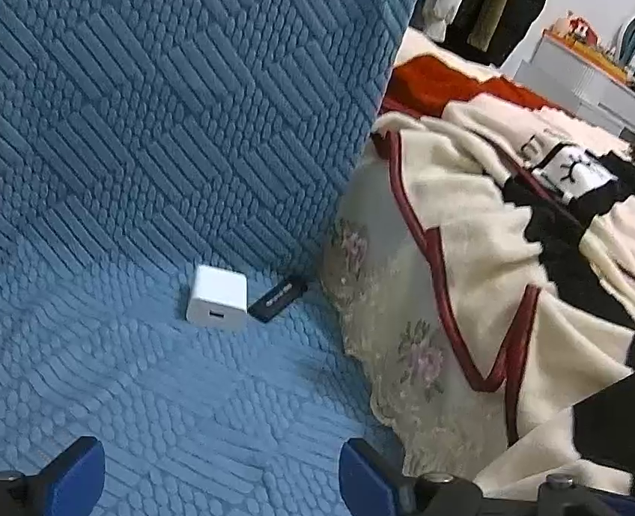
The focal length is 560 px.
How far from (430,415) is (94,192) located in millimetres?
348

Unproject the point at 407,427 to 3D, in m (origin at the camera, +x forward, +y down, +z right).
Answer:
(0.460, 0.140, 0.079)

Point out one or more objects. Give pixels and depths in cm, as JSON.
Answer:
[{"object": "small white cube", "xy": [216, 295], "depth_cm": 50.2}, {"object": "blue textured cover", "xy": [165, 374], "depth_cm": 43.5}, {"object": "slim black bar", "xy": [279, 299], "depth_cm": 56.6}]

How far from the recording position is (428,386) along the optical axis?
0.451 meters

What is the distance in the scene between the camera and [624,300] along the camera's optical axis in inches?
17.51

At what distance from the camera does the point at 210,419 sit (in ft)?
1.355

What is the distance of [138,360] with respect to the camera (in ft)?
1.422

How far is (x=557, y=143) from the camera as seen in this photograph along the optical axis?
1.920 ft

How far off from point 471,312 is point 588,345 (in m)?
0.103

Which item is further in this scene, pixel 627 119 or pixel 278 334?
pixel 627 119

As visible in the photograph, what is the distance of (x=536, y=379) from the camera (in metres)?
0.371

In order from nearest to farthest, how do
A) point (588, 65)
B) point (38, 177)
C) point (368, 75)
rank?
point (38, 177)
point (368, 75)
point (588, 65)

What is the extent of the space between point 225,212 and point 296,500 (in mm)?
283

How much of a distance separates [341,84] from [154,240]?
23.1 centimetres

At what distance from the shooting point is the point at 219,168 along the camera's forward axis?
519 millimetres

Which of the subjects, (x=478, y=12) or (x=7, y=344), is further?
(x=478, y=12)

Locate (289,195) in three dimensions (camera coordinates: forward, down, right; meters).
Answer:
(0.561, -0.062, -0.027)

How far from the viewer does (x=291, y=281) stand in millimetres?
602
